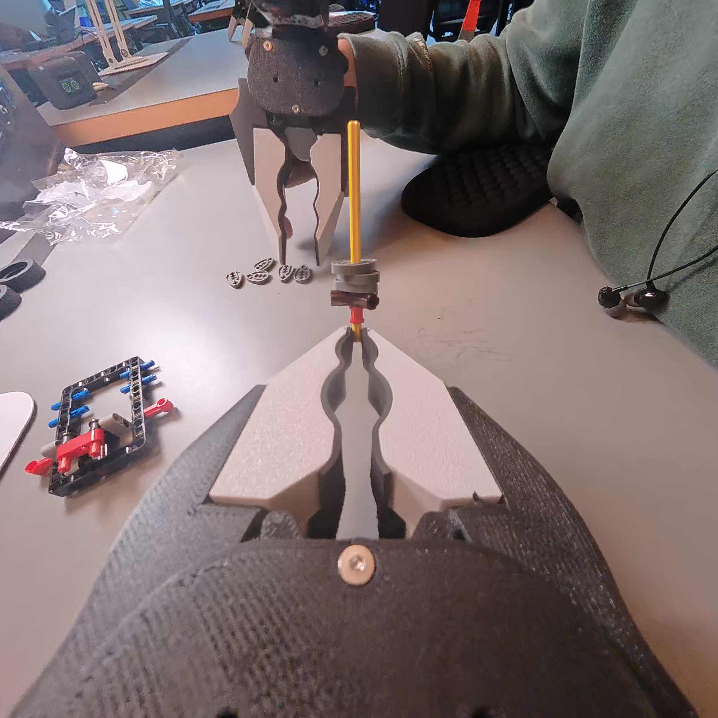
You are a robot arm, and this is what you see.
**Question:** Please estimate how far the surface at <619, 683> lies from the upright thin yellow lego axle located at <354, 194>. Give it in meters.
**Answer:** 0.142 meters

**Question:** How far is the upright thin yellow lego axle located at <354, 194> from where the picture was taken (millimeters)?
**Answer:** 123 millimeters

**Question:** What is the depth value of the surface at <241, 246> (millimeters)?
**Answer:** 328 millimeters

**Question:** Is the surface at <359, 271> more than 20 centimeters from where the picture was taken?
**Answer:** no

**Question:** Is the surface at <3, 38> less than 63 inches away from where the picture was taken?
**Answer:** no

